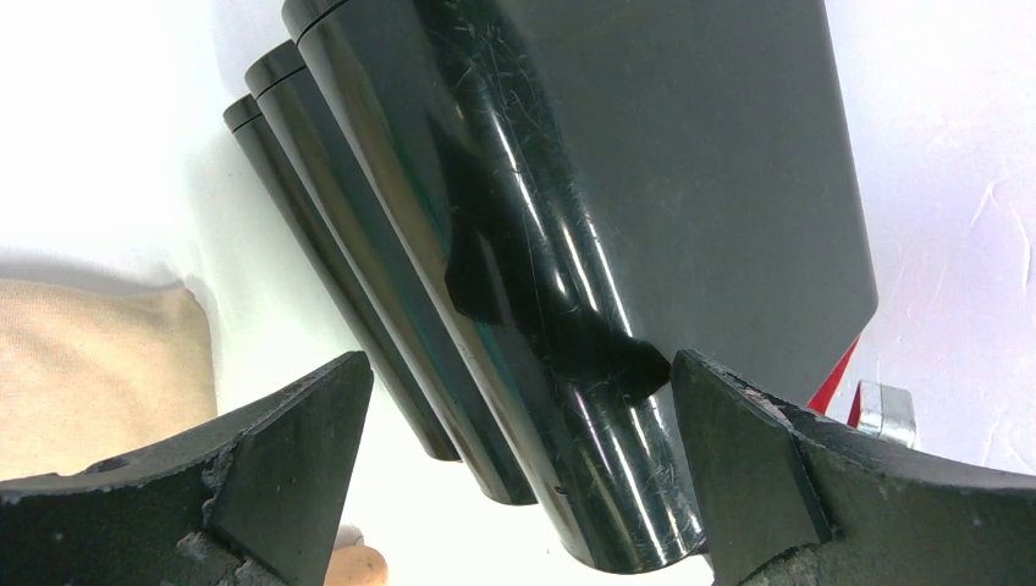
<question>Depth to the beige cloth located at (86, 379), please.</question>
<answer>Depth: 197 millimeters.</answer>
